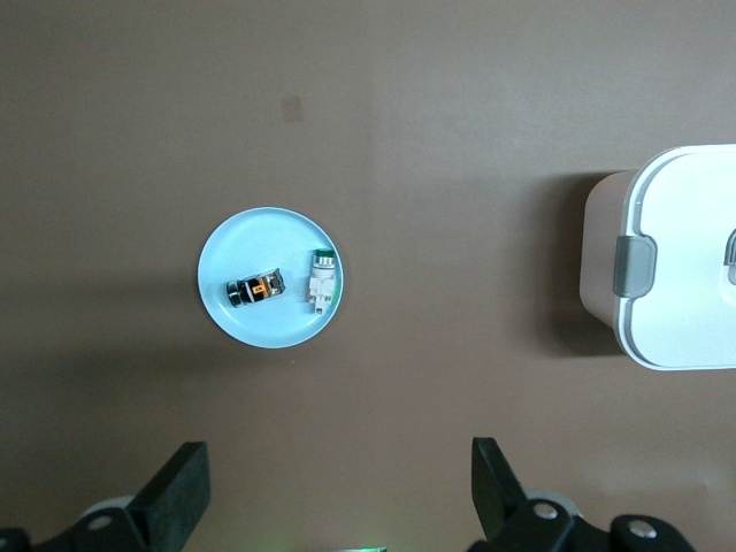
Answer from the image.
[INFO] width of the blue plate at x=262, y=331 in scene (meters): 0.188
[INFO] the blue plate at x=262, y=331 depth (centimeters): 60.1
